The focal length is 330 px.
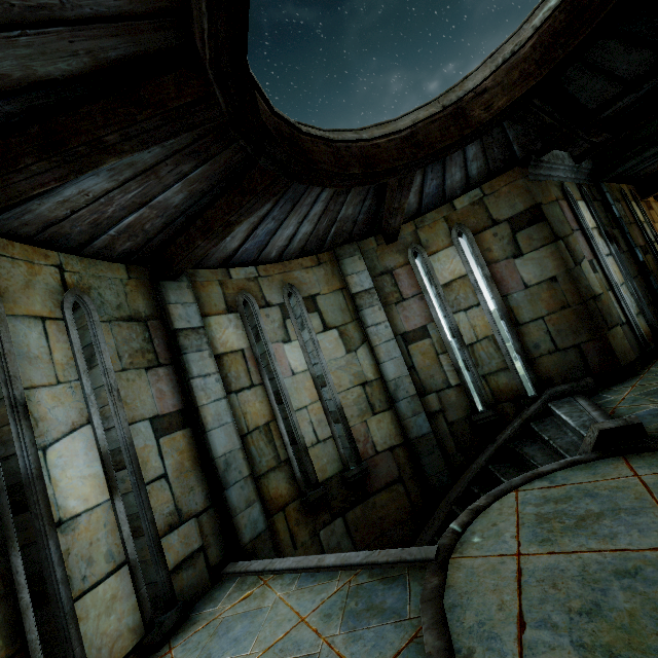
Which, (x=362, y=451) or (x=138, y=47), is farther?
(x=362, y=451)

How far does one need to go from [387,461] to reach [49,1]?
648cm

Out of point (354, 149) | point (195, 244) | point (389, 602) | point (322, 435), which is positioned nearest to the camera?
point (389, 602)

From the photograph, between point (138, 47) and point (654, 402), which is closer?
point (138, 47)

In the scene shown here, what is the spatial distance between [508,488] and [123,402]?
14.2ft

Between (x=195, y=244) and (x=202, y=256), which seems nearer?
(x=195, y=244)

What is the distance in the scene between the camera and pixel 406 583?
2.70m

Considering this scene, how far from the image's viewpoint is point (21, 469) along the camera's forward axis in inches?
104

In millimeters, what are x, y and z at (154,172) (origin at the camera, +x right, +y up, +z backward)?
(-1643, 1478, -3102)

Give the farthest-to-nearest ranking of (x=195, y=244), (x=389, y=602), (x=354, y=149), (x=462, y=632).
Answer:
(x=195, y=244) → (x=354, y=149) → (x=389, y=602) → (x=462, y=632)

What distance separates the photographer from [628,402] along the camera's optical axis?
460 centimetres

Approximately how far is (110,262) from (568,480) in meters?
5.81

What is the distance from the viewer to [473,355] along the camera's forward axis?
20.7 feet

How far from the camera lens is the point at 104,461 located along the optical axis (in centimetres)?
326

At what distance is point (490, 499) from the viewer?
135 inches

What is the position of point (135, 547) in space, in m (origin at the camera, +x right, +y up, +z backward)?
(-2.02, -2.28, -3.43)

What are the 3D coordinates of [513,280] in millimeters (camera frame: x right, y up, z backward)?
(3414, 903, -6086)

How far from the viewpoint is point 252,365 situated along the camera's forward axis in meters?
5.41

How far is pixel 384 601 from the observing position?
8.50 ft

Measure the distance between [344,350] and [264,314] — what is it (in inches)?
65.3

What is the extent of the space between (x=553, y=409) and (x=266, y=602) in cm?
493

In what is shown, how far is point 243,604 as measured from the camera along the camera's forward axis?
3.26 meters

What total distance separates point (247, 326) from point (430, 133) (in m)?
3.82
